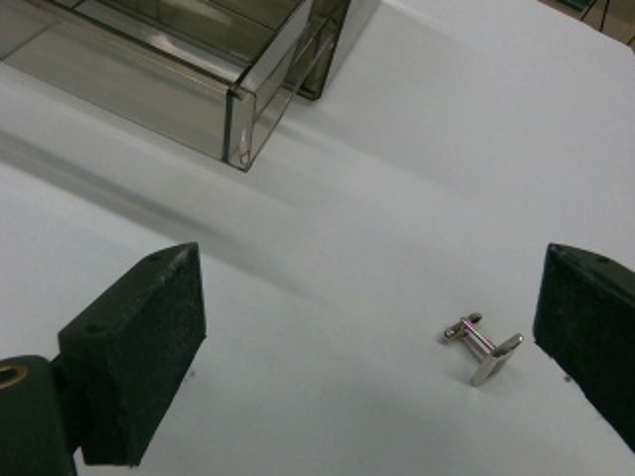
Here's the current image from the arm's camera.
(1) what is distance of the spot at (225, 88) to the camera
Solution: That's 0.104 m.
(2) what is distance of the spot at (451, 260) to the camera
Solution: That's 0.165 m.
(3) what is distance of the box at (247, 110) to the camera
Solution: That's 0.108 m.
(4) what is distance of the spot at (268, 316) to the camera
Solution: That's 0.133 m.
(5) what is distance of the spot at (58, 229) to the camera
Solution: That's 0.132 m.
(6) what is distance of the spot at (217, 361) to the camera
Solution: That's 0.121 m.
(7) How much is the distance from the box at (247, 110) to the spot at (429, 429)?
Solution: Just about 0.103 m.
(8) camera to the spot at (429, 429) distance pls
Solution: Roughly 0.125 m.
